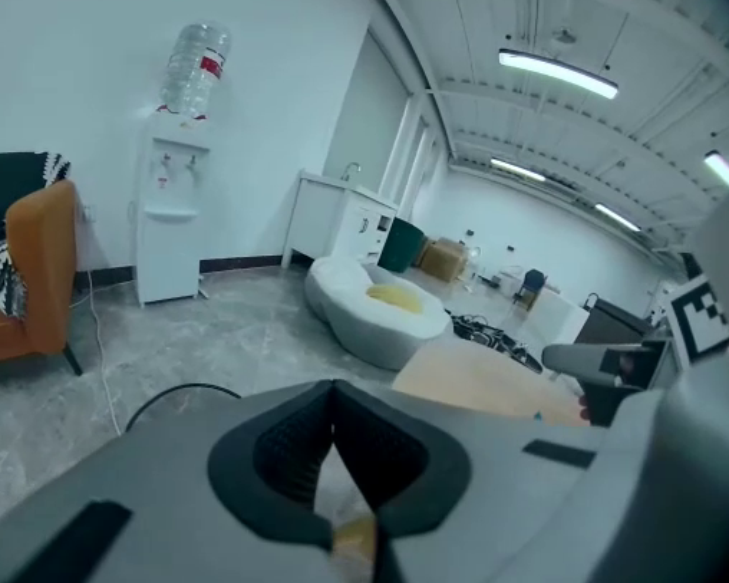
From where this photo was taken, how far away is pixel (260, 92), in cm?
Its depth is about 85.6 cm.
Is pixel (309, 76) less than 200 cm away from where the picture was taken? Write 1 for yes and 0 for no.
1
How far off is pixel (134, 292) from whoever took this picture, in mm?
Roughly 704 mm.
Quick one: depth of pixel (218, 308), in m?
Looks like 0.922 m.
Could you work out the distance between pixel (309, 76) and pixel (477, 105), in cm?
Around 302.8 cm.
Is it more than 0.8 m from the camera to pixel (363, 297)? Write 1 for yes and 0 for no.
1
